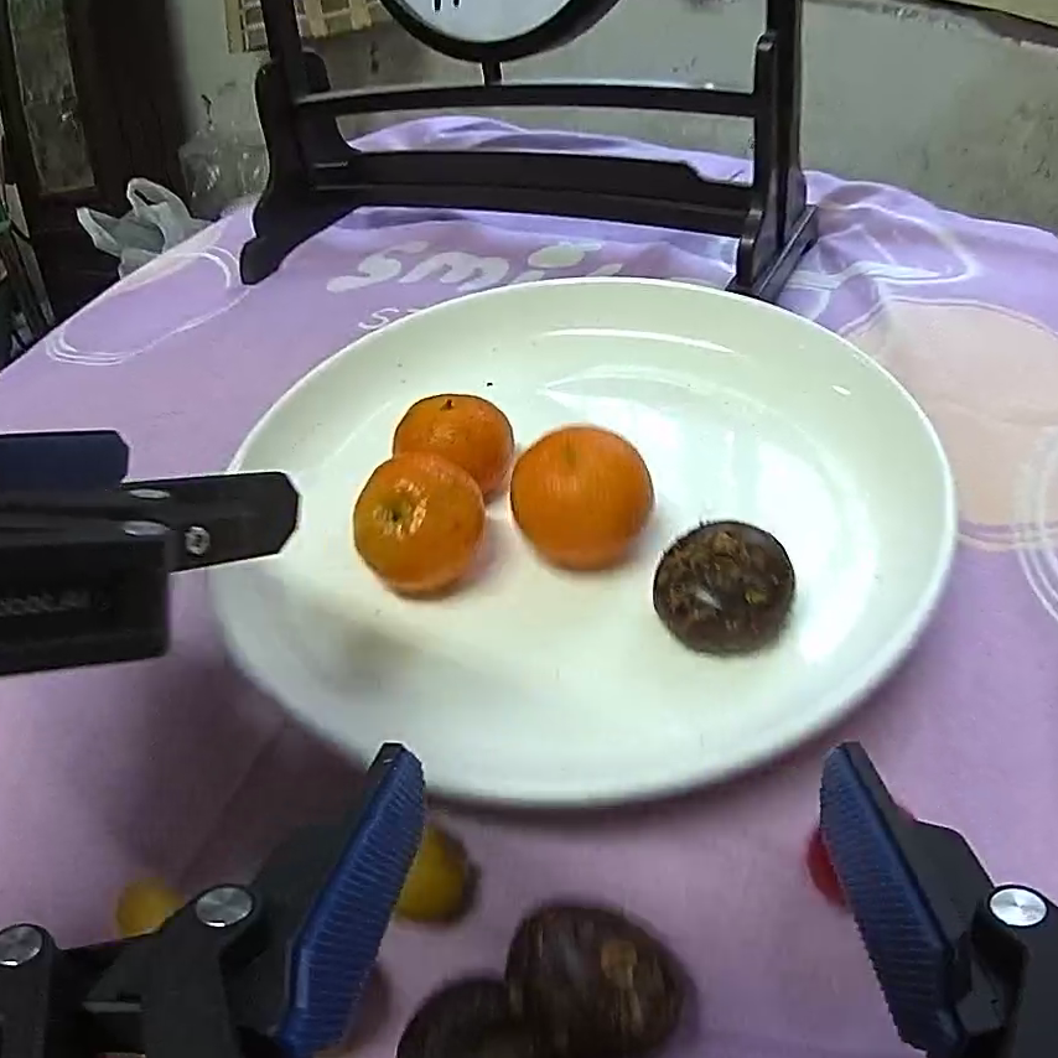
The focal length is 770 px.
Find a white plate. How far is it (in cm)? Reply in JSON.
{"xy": [870, 411], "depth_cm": 27.5}
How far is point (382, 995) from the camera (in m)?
0.164
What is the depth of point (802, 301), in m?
0.378
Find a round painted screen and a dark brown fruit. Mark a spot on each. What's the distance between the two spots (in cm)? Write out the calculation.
Round painted screen: at (523, 176), depth ≈ 41.5 cm
Dark brown fruit: at (724, 585), depth ≈ 21.8 cm
Difference across the image ≈ 25.4 cm
Depth difference = 41.5 - 21.8 = 19.7 cm
Total distance = √(difference across the image² + depth difference²) = √(25.4² + 19.7²) = 32.1 cm
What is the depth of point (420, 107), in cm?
39.5
